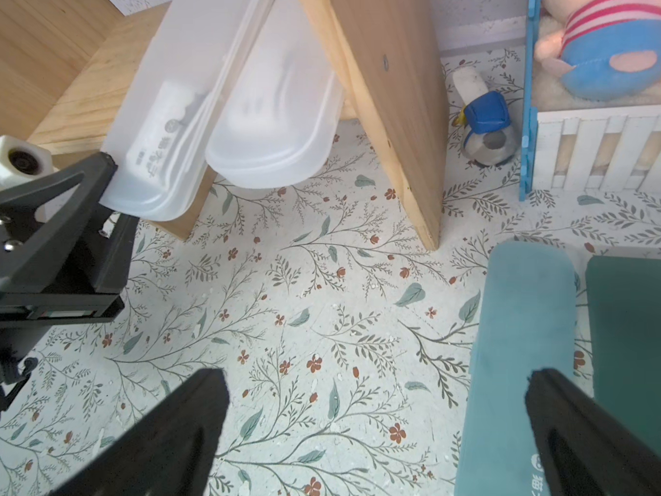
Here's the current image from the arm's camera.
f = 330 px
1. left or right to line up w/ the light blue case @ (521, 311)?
Right.
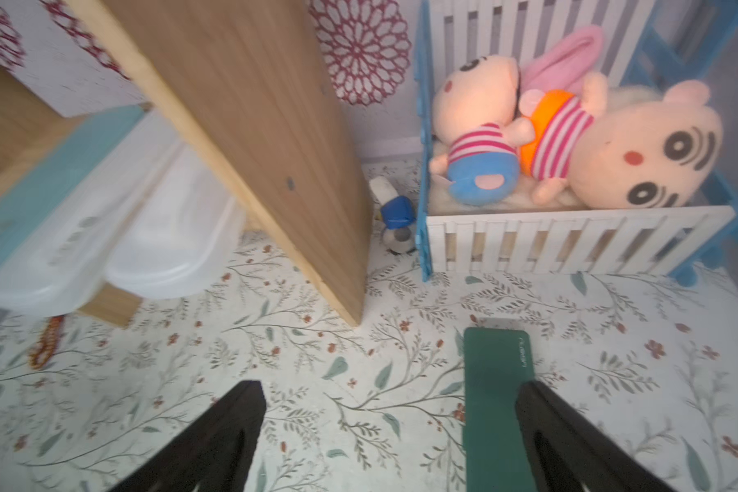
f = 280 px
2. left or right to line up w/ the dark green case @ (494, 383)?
Right.
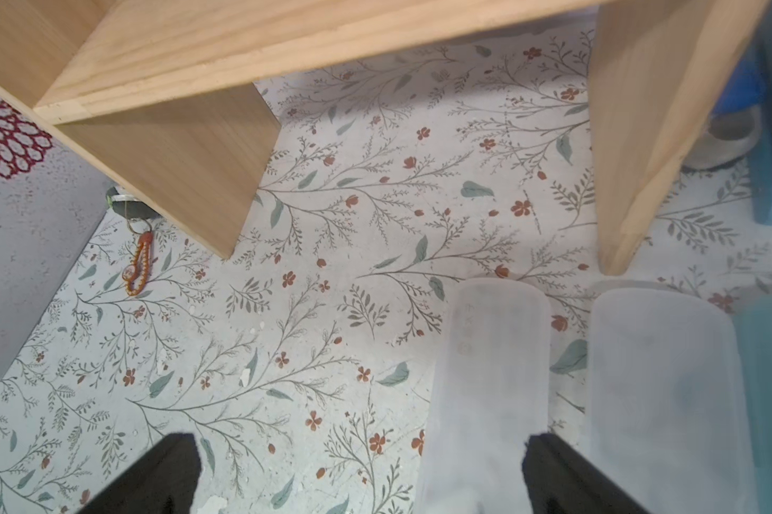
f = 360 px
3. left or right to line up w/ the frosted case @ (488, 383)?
Right.
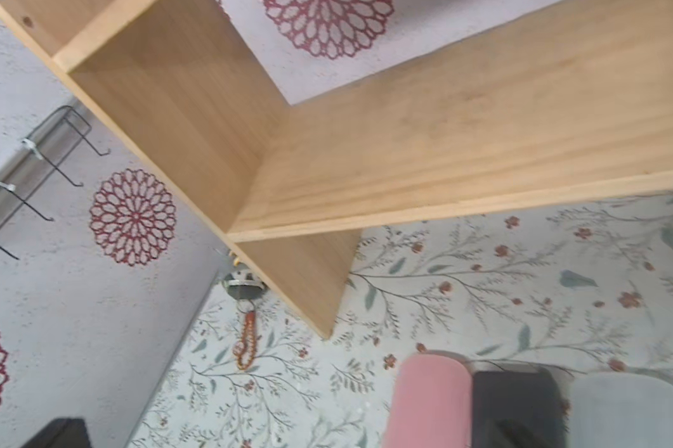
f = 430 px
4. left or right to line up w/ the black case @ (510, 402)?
Right.
